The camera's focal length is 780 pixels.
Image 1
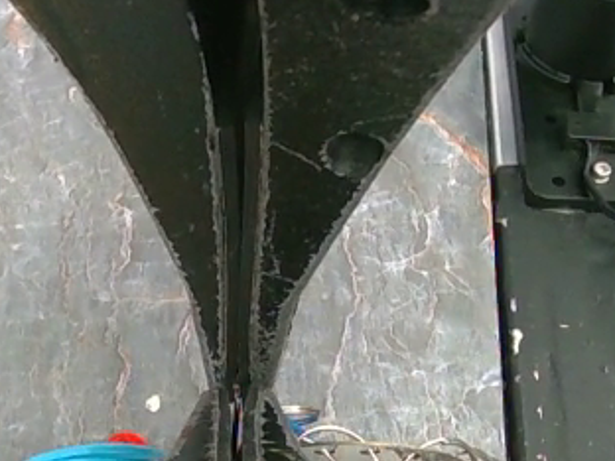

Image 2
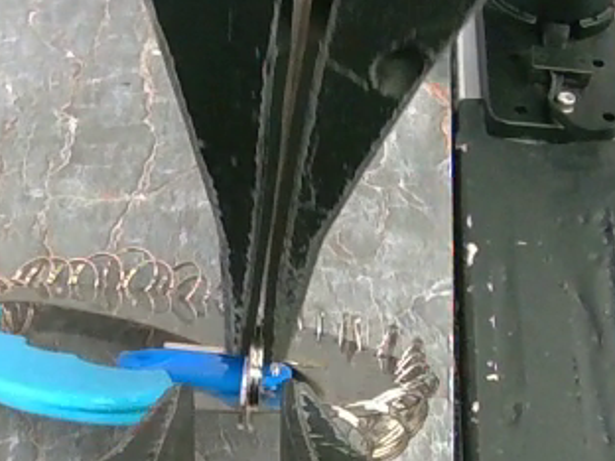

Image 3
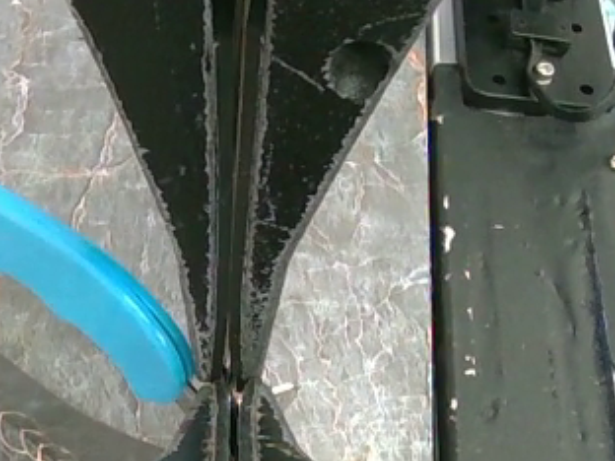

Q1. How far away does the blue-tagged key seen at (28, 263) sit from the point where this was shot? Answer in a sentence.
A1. The distance between the lens and the blue-tagged key seen at (28, 263) is 152mm.

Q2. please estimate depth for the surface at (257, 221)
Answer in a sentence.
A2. The image puts the surface at (257, 221) at a depth of 115mm.

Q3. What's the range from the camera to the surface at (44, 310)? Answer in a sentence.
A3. Seen from the camera, the surface at (44, 310) lies at a depth of 276mm.

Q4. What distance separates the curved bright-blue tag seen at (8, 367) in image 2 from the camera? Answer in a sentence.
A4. Relative to the camera, the curved bright-blue tag seen at (8, 367) in image 2 sits at a depth of 164mm.

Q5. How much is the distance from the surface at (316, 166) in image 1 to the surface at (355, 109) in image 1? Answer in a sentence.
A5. The actual distance between the surface at (316, 166) in image 1 and the surface at (355, 109) in image 1 is close to 14mm.

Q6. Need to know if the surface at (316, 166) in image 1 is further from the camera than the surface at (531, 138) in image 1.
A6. No

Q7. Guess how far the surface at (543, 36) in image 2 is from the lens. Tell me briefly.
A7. The depth of the surface at (543, 36) in image 2 is 404mm.

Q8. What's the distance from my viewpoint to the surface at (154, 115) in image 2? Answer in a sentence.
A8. As far as I can tell, the surface at (154, 115) in image 2 is 374mm from the camera.

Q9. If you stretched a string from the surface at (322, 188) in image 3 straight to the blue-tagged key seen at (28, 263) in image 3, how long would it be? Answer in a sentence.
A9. Measured in 3D, the distance from the surface at (322, 188) in image 3 to the blue-tagged key seen at (28, 263) in image 3 is 72mm.

